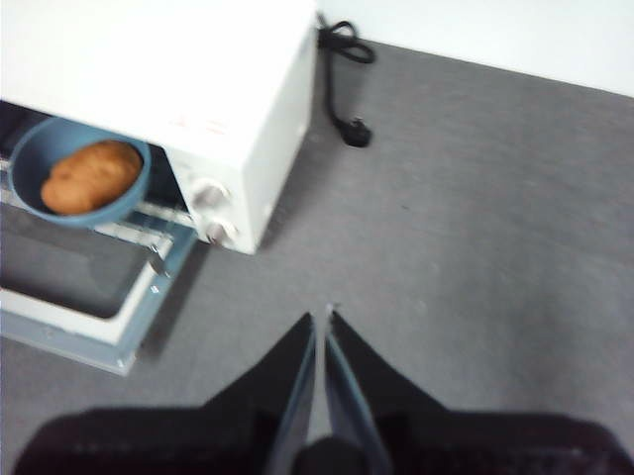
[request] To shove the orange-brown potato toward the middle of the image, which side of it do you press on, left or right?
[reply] left
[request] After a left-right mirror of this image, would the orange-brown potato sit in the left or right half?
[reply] right
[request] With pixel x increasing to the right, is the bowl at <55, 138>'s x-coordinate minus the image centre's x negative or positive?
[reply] negative
